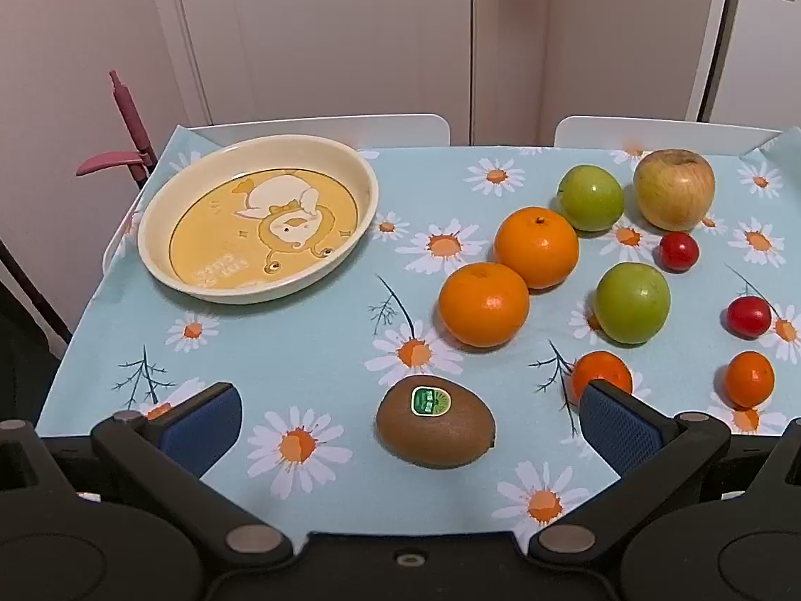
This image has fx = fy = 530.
1. If this image loads line by line from the top down, which of the kiwi or the orange at x=482, y=301 appears on screen first?
the orange
2. Suppose you stand behind the camera facing the same way. Which shoulder, left or right, is the cream oval dish at x=261, y=217 farther from?
right
